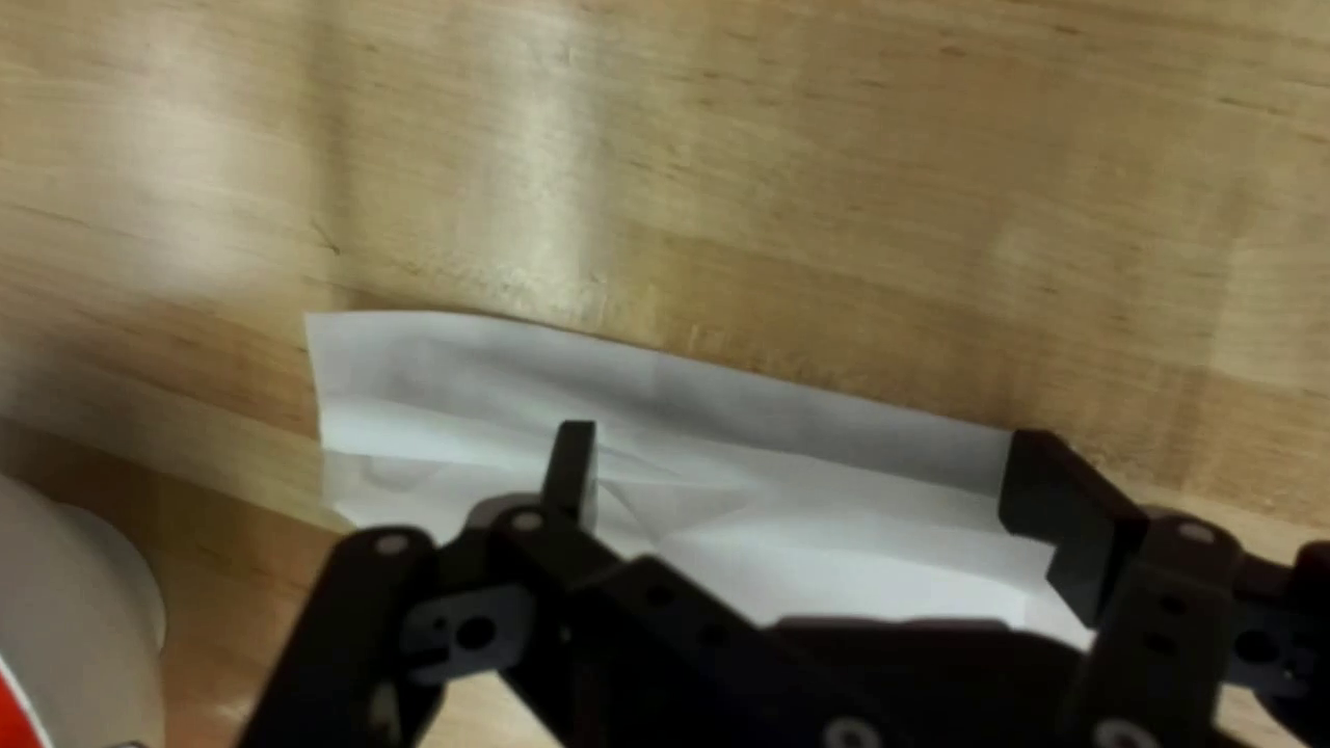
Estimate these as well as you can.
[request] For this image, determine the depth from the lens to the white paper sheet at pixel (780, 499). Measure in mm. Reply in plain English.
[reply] From the look of it, the white paper sheet at pixel (780, 499) is 177 millimeters from the camera.
